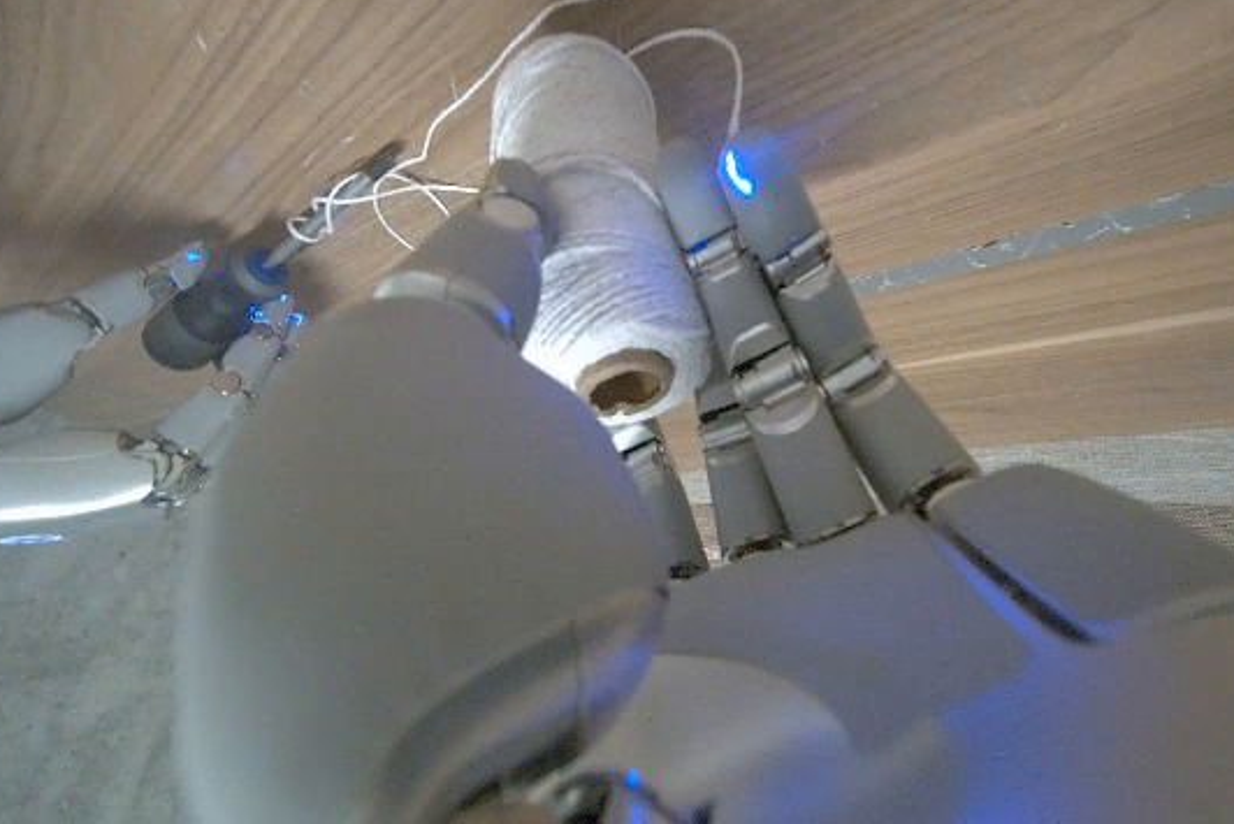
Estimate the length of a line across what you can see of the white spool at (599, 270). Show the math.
Actual size: about 10.9 cm
Endpoints: (543, 38), (635, 419)
Apparent size = sqrt((635 - 543)^2 + (419 - 38)^2) = 392 px
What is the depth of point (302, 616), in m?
0.045
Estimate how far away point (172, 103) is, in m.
0.227
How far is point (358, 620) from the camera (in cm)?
4.5
